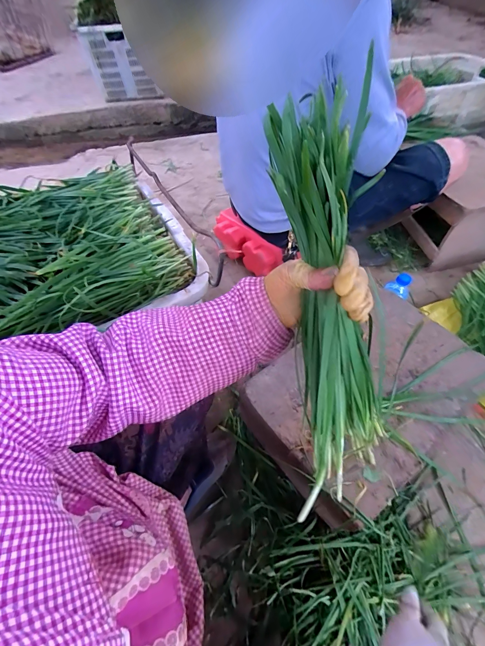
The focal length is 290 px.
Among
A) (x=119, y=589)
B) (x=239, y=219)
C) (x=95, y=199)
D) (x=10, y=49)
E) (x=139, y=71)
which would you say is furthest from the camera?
(x=10, y=49)

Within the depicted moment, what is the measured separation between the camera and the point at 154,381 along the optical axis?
32.6 cm

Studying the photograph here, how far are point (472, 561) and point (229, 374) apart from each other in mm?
642

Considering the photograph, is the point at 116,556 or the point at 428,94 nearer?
the point at 116,556

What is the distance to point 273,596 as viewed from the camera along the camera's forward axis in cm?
53.1

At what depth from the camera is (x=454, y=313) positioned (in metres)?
0.912

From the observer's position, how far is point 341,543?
0.552 meters

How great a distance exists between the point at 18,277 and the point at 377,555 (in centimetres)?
81.3

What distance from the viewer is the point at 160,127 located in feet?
6.169

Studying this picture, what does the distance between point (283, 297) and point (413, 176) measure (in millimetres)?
628

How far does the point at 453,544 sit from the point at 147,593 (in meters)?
0.619

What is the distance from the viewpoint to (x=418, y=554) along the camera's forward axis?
56.8cm

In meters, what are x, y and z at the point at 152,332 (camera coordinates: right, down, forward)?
(-0.103, 0.011, 0.336)

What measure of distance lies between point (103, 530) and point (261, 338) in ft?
0.832

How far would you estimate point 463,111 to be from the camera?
4.004 feet

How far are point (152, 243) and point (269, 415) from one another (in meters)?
0.368

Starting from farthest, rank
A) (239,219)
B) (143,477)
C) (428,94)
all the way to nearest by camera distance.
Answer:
1. (428,94)
2. (239,219)
3. (143,477)

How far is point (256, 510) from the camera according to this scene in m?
0.614

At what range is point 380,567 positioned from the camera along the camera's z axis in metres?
0.539

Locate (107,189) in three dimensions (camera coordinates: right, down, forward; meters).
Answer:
(-0.285, -0.283, 0.620)

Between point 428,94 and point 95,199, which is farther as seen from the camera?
point 428,94

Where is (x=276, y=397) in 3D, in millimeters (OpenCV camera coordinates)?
(63, 139, 547)
